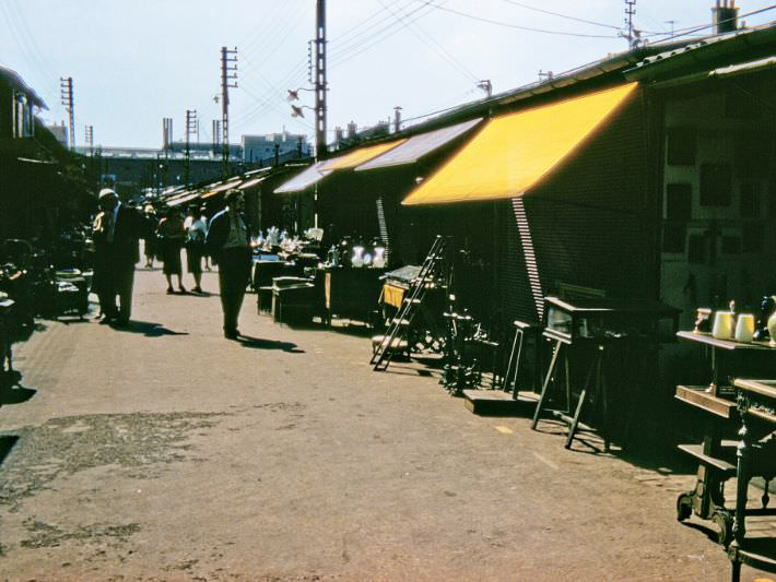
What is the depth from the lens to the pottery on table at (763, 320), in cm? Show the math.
Edges: (769, 295), (759, 340)
Physical size across the view ≈ 35.1 cm
Size in pixels = √((769 − 759)² + (340 − 295)²) = 46 px
Focal length ≈ 850 px
Distance = focal length × physical size ÷ size in pixels = 850 × 35.1 ÷ 46 = 648.6 cm
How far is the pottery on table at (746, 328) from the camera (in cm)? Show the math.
Edges: (744, 313), (744, 342)
Physical size across the view ≈ 20.6 cm
Size in pixels = 342 − 313 = 29 px
Distance = focal length × physical size ÷ size in pixels = 850 × 20.6 ÷ 29 = 603.8 cm
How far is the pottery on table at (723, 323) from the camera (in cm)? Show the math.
Edges: (723, 310), (723, 339)
Physical size across the view ≈ 20.7 cm
Size in pixels = 339 − 310 = 29 px
Distance = focal length × physical size ÷ size in pixels = 850 × 20.7 ÷ 29 = 606.7 cm
